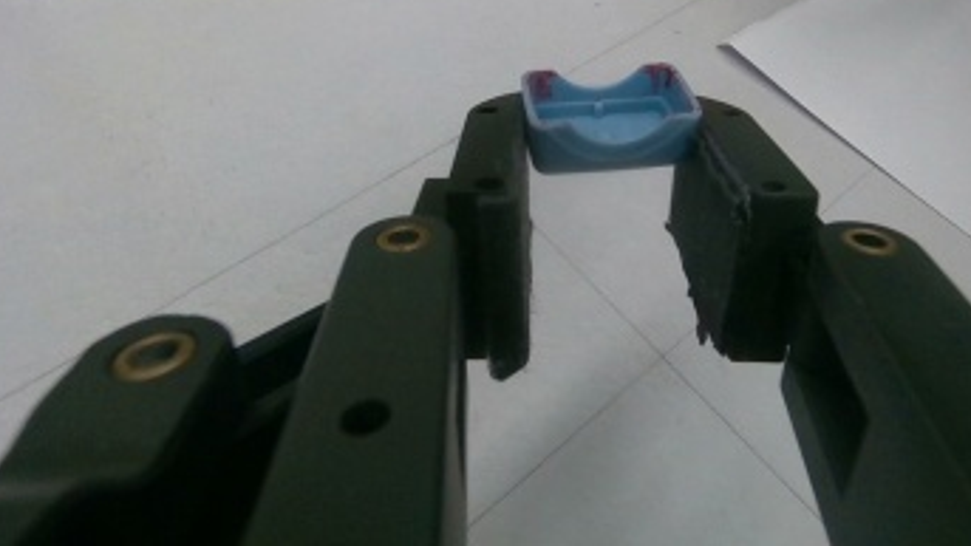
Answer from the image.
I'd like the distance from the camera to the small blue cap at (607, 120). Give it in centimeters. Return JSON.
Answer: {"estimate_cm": 10.9}
